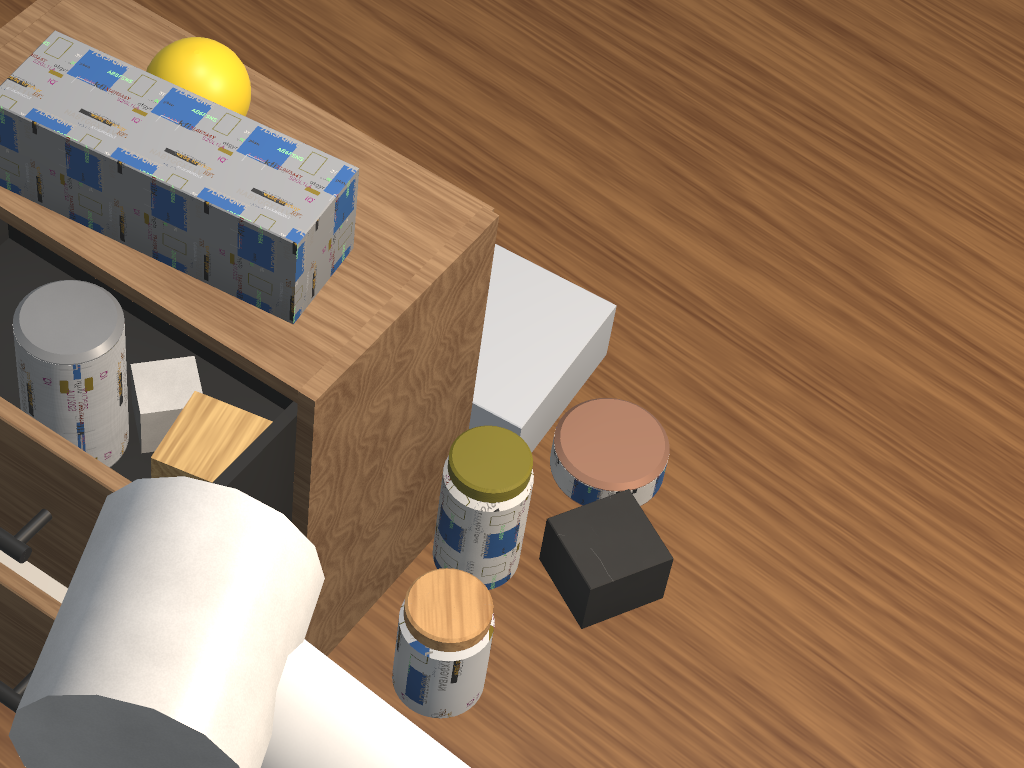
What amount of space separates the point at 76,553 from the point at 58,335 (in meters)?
0.13

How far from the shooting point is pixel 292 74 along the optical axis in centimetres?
198.6

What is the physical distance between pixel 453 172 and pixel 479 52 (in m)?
0.14

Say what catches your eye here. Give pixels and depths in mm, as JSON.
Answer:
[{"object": "jar", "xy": [443, 643], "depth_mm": 1540}, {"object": "can", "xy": [609, 451], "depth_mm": 1728}]

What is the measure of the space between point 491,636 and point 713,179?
54.5cm

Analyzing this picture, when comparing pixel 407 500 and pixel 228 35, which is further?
pixel 228 35

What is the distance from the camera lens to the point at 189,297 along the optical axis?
1.41 meters

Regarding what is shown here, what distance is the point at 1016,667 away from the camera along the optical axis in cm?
168.9

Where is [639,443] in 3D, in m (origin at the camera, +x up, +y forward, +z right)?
(-0.043, 1.735, 0.093)

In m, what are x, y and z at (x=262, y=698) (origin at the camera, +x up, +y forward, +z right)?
(-0.117, 0.885, -0.093)

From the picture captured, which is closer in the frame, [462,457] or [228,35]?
[462,457]

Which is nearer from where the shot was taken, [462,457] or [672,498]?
[462,457]

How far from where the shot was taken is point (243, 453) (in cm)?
139.4

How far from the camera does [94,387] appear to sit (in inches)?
56.54

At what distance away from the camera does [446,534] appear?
1643 millimetres

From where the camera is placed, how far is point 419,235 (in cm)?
146.1

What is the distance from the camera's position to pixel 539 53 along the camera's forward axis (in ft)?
6.67

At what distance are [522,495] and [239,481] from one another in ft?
0.90
